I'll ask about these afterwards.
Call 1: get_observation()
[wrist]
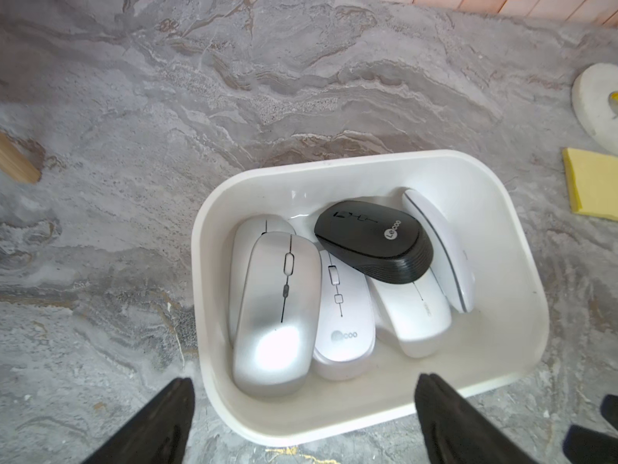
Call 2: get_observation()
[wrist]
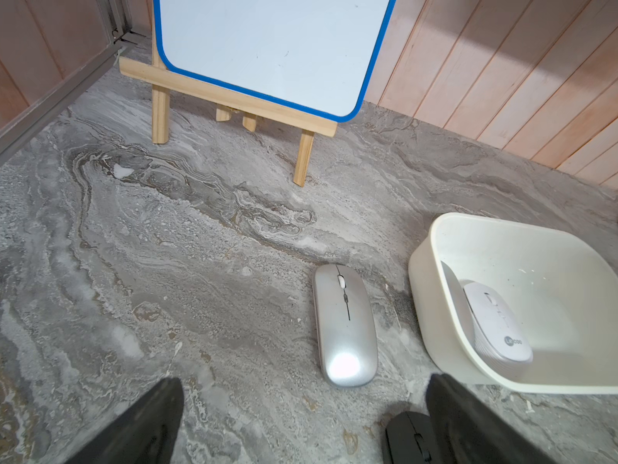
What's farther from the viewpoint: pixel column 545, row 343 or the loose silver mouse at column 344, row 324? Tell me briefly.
Pixel column 545, row 343 is farther.
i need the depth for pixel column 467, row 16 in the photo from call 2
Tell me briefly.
40.6cm or so.
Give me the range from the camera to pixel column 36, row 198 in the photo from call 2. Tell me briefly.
Approximately 25.0cm.
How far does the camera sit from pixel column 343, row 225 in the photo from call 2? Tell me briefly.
Approximately 32.6cm.
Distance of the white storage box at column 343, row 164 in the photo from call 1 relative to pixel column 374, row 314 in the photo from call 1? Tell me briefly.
Around 12.2cm, point to point.
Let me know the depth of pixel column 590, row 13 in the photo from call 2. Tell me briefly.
Approximately 39.1cm.
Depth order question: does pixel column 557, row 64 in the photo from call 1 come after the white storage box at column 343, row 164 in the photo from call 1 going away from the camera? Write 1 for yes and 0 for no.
1
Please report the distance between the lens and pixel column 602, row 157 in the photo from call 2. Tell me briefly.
Its depth is about 53.2cm.
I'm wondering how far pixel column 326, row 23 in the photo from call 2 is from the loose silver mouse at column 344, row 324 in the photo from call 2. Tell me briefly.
About 25.8cm apart.
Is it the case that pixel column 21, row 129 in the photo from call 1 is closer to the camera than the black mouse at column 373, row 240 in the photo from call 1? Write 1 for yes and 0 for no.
0
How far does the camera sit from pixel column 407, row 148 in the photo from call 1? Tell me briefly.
28.4cm.
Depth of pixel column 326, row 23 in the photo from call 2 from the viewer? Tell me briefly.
24.1cm from the camera.
